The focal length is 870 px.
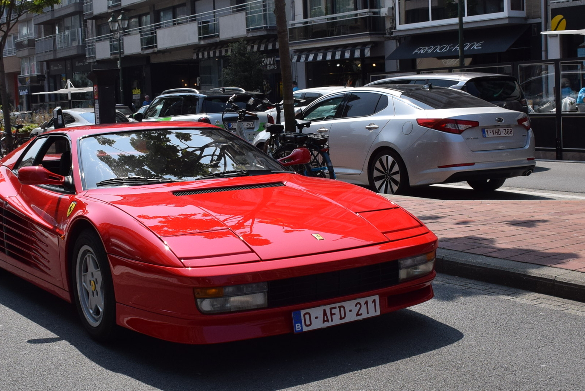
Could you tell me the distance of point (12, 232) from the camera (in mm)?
6430

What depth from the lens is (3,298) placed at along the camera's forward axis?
6632mm

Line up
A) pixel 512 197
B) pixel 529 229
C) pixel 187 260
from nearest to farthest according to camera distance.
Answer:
pixel 187 260 → pixel 529 229 → pixel 512 197

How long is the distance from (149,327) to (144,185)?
1.24m

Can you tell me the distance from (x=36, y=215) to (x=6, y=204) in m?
0.69

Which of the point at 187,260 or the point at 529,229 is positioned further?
the point at 529,229

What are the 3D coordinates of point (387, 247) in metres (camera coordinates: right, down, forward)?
(0.53, 0.29, 4.81)

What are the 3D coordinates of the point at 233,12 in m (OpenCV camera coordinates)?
(-2.84, -8.85, 41.74)

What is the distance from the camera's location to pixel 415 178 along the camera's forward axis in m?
11.0

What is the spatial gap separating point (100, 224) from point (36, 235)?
1.21m

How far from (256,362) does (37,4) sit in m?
22.6

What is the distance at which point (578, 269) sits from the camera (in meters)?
5.91

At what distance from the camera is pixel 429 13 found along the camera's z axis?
101ft

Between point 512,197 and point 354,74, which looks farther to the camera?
point 354,74

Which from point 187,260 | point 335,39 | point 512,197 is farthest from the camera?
point 335,39

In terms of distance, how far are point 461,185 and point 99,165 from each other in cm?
827

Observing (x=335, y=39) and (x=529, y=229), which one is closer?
(x=529, y=229)

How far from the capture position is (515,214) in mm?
8667

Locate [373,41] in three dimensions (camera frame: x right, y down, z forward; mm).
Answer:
(3194, -6034, 33987)

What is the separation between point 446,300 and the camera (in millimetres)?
5893

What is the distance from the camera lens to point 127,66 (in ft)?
174

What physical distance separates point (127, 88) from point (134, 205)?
164 feet

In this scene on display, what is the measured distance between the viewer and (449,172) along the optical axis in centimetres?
1073
